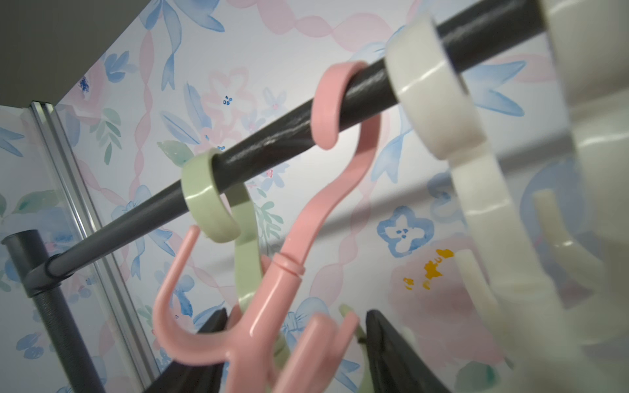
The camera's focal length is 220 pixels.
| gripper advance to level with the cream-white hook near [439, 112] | 0.006m. |
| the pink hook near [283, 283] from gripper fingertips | 0.030m. |
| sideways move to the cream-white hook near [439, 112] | 0.040m to the right. |
